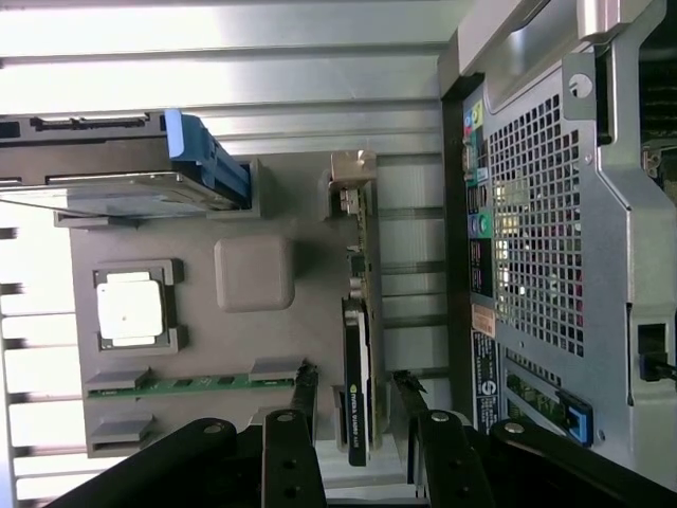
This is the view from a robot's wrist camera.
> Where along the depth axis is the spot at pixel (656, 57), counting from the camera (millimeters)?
285 mm
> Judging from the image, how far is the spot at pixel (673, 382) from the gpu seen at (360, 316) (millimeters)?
134 mm
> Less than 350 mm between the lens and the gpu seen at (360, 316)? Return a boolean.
true
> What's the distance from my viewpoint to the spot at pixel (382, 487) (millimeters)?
312 mm
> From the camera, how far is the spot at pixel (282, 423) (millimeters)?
99 mm
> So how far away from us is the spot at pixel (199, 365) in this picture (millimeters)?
296 mm
